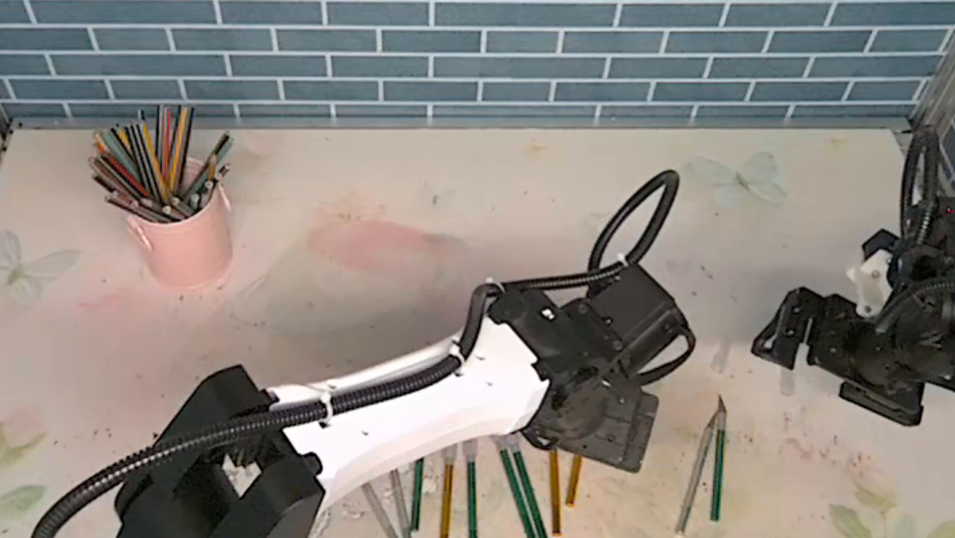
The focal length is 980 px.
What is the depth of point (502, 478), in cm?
93.5
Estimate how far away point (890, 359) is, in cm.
75.5
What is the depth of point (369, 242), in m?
1.129
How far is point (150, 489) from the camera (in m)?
0.537
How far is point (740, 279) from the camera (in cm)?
112.3
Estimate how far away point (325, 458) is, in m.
0.512
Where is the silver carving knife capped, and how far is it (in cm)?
(686, 507), 91.9 cm
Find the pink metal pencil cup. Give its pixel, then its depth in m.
(193, 250), 1.024 m
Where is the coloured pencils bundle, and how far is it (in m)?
(143, 162), 1.000 m
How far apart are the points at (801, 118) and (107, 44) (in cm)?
87.6
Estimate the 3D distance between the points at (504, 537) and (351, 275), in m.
0.340
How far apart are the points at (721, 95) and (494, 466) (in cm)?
57.7
